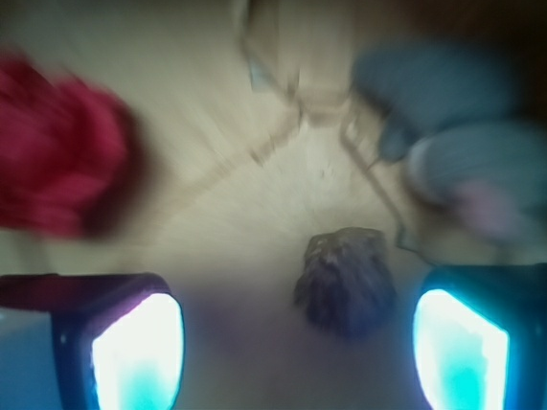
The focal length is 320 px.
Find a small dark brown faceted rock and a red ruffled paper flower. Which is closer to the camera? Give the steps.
Small dark brown faceted rock: pixel (345, 282), depth ≈ 10.4 cm
Red ruffled paper flower: pixel (58, 174), depth ≈ 8.4 cm
Compare the depths: 8.4 < 10.4
Closer: red ruffled paper flower
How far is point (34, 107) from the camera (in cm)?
8.1
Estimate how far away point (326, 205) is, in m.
0.108
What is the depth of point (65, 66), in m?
0.103
